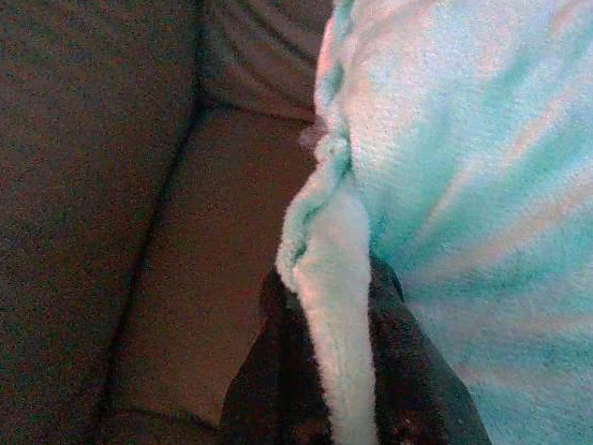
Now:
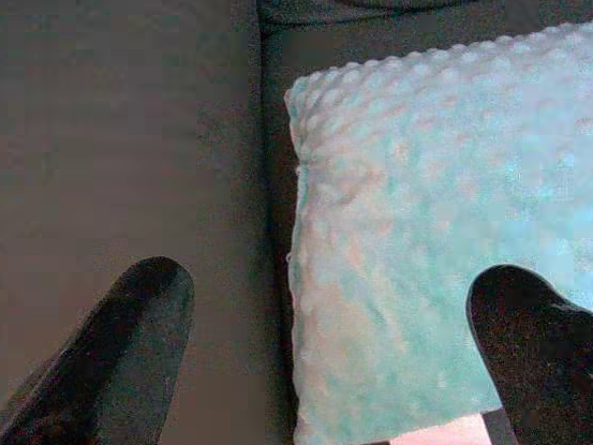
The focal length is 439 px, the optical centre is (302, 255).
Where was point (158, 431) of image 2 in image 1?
on the gripper
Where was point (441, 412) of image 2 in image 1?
out of view
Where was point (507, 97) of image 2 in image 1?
hidden
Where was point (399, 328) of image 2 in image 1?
out of view
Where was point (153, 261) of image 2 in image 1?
on the gripper
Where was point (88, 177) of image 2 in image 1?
out of view
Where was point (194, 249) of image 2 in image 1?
out of view
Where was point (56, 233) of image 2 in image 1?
out of view
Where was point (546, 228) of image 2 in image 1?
out of view
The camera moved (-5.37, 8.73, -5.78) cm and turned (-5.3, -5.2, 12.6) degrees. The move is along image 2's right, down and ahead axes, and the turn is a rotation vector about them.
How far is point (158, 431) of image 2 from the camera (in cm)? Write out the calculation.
Same point in image 1: it moves with the camera, so can't triangulate
Depth by eye ≈ 8.4 cm
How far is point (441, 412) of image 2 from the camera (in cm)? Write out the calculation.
Same point in image 1: out of view, so can't triangulate
Depth by eye ≈ 21.5 cm
